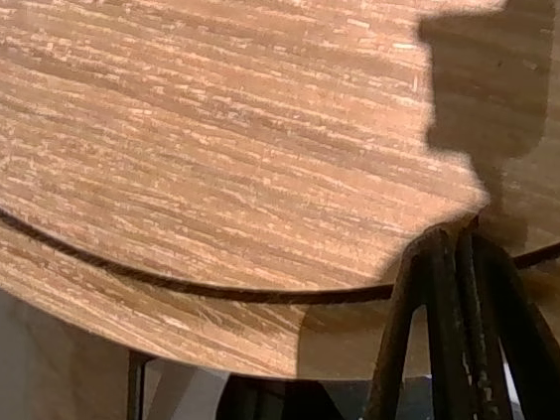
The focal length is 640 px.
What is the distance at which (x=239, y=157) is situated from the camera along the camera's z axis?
6.07 inches

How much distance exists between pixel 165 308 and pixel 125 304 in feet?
0.040

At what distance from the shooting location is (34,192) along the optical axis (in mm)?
187

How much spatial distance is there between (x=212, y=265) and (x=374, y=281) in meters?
0.043

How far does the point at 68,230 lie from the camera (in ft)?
0.604

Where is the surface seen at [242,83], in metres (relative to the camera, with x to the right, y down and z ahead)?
(-0.007, -0.028, 0.149)

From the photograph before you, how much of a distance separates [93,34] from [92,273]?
62 mm

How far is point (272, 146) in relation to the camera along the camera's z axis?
14.9cm

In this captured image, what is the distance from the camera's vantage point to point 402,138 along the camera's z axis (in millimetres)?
133

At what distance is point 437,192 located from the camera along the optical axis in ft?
0.426

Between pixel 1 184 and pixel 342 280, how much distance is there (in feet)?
0.341

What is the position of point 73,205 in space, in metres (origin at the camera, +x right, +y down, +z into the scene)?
(-0.053, -0.001, 0.181)

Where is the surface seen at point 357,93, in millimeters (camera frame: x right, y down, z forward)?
(17, -25, 137)

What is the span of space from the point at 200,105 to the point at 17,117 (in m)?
0.057

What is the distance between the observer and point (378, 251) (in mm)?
141

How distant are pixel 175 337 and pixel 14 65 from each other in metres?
0.081

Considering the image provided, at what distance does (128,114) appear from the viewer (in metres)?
0.166

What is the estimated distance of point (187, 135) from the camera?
159 millimetres
